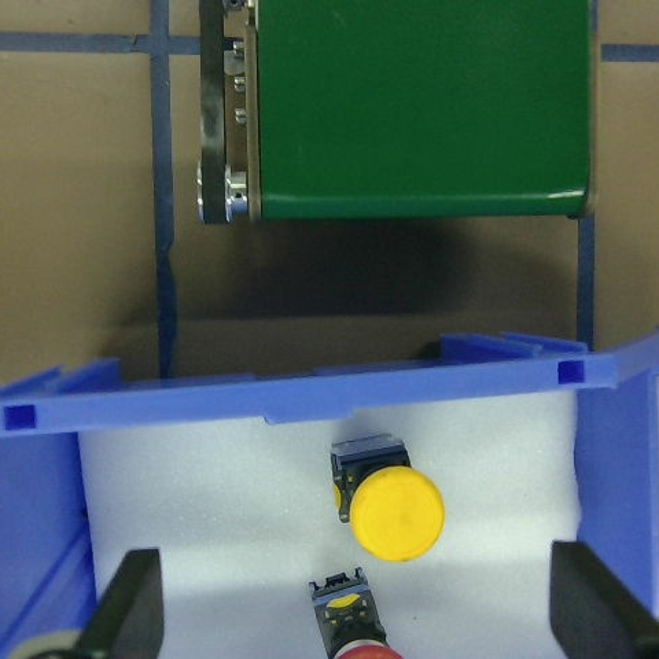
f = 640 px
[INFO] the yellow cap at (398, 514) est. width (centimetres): 3.8
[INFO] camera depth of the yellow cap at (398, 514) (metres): 0.260
